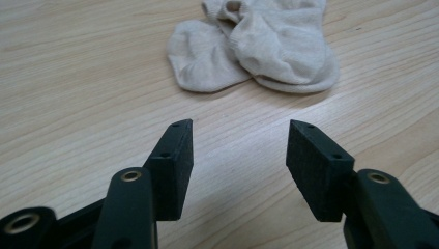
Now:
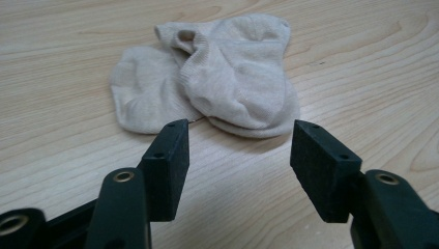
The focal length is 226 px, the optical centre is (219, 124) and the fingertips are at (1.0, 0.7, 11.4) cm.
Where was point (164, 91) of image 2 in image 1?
[215, 56]
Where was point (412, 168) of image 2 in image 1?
out of view
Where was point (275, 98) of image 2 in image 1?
[317, 56]
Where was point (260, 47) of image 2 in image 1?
[300, 12]
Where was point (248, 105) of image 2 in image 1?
[292, 64]
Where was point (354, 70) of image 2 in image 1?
[392, 33]
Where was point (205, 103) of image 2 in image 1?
[254, 62]
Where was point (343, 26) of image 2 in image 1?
out of view
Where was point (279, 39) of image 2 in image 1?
[315, 7]
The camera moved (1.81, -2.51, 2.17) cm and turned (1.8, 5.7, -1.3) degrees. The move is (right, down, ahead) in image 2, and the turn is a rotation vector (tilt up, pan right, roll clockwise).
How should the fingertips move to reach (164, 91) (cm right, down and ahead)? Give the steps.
In image 1: (215, 56)
Lens distortion: small
Corrected for the turn = (215, 56) rotated by (-1.8, -5.7, 1.3) degrees = (194, 63)
Parallax in x = 194 - 164 = 30 px
Pixels from centre = 194 - 219 = -25 px
Depth = (focal length * move right - pixels from centre * move ahead) / parallax = (226 * 1.81 - (-25) * 2.17) / 30 = (409.06 - (-54.25)) / 30 = 463.31 / 30 = 15.4 cm
Right of the camera = (x - centre x) * depth / focal length = (164 - 219) * 15.4 / 226 = -3.7 cm
Down from the camera = (y - centre y) * depth / focal length = (91 - 124) * 15.4 / 226 = -2.2 cm
Offset = (right, down, depth) - fingertips = (-3.7, -2.2, 15.4) - (1.0, 0.7, 11.4) = (-4.7, -2.9, 4.0) cm
Is that point where the fingertips would close? no
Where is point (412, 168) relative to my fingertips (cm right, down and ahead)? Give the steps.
In image 1: out of view, so can't triangulate
Depth ≈ 15.2 cm
Right of the camera ≈ 13.2 cm
Down from the camera ≈ 3.0 cm
Offset = (right, down, depth) - fingertips = (13.2, 3.0, 15.2) - (1.0, 0.7, 11.4) = (12.2, 2.3, 3.8) cm
Is that point where the fingertips would close? no
